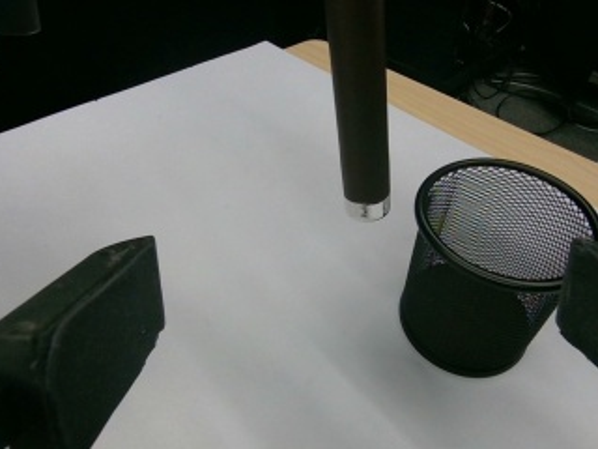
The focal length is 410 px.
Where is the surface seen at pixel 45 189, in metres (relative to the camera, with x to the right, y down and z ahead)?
(-0.226, -0.031, 0.375)

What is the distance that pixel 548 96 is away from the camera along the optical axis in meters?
1.654

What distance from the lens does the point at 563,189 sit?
20.8 cm

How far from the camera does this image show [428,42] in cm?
157.2

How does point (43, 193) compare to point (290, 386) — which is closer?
point (290, 386)

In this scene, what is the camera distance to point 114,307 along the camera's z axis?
2.68 inches

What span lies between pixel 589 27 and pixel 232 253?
1659 millimetres

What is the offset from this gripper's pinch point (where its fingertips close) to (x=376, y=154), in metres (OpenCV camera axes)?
(0.015, -0.036, 0.045)

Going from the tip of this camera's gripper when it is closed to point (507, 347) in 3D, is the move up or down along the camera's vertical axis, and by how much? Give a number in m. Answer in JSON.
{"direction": "down", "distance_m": 0.059}

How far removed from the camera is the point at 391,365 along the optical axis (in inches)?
9.71

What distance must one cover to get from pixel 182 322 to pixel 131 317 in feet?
0.699

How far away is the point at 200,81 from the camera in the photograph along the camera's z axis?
20.00 inches

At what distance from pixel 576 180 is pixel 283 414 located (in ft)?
1.178

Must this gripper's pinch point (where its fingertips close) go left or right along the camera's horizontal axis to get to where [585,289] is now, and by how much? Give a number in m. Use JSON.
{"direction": "right", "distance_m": 0.040}

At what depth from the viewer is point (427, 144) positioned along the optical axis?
1.323 feet

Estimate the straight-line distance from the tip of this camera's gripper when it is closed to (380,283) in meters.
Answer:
0.186

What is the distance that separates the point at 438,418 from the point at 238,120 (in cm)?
34.4

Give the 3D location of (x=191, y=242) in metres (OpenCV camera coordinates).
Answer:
(-0.084, 0.014, 0.324)

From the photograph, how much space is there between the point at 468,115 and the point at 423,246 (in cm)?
33.5

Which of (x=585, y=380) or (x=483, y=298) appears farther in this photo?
(x=585, y=380)

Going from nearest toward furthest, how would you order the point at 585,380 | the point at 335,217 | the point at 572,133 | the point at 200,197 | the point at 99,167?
the point at 585,380 → the point at 335,217 → the point at 200,197 → the point at 99,167 → the point at 572,133

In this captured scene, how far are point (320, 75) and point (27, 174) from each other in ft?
1.102

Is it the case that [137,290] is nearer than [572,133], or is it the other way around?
[137,290]

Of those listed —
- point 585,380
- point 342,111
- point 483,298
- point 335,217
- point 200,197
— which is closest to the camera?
point 342,111

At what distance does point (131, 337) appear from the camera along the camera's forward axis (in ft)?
0.241

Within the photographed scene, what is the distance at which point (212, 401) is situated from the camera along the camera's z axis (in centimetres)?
23.8

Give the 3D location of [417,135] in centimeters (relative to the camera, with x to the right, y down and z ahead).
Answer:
(12.3, -9.2, 41.4)
